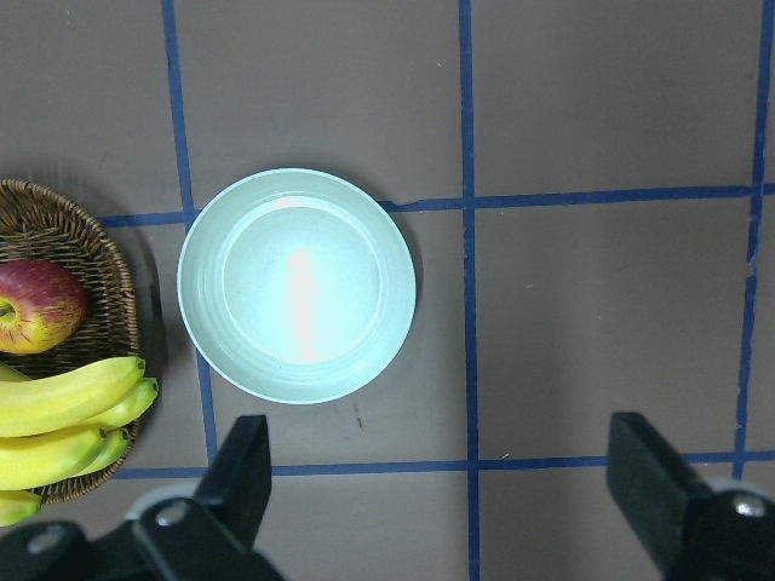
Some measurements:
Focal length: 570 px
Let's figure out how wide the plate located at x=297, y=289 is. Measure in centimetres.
Approx. 19.7 centimetres
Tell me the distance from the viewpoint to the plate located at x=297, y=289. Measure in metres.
Approx. 0.486 metres
